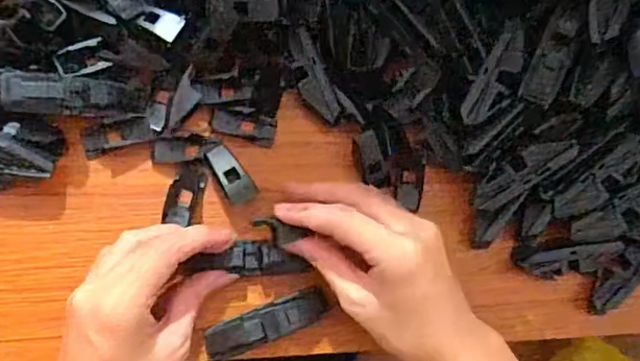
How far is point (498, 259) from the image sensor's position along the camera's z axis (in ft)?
1.24

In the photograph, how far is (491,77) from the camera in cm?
35.3

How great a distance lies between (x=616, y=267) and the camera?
1.238 ft

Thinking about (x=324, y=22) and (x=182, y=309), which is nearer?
(x=182, y=309)

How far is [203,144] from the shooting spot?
0.36 meters

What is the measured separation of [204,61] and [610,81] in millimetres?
247

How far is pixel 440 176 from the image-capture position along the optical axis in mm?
368

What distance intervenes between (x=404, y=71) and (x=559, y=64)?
0.302ft

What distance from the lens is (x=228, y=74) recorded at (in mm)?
357

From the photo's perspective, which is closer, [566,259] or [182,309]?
[182,309]

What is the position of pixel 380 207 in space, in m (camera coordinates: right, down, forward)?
(0.034, 0.015, 0.323)

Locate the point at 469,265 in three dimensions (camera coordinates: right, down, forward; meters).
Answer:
(0.097, 0.055, 0.375)

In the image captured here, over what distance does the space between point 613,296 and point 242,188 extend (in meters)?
0.25

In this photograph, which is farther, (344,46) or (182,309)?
(344,46)

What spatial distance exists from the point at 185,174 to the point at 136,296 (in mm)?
94

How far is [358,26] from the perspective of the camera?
36.8cm

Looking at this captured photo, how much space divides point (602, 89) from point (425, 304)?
17.7cm

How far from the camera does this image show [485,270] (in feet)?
1.24

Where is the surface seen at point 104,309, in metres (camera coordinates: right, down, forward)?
(-0.104, 0.062, 0.280)

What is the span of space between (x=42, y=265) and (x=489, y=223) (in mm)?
271

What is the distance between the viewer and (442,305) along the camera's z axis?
0.995 ft
